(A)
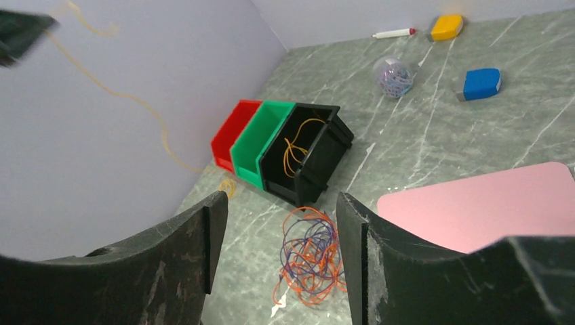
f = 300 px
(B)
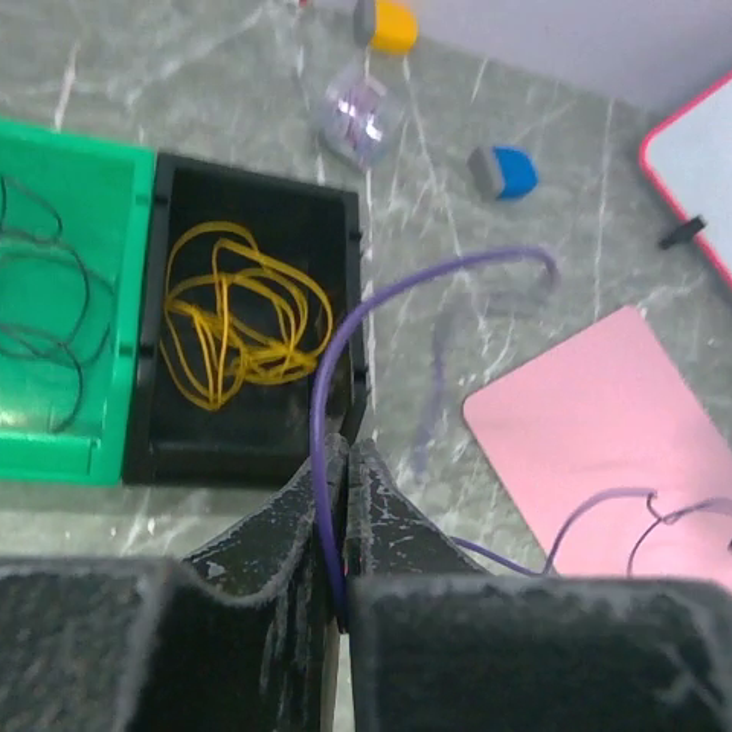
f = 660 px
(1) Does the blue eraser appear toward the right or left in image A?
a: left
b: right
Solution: b
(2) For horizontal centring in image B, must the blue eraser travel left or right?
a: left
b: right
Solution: a
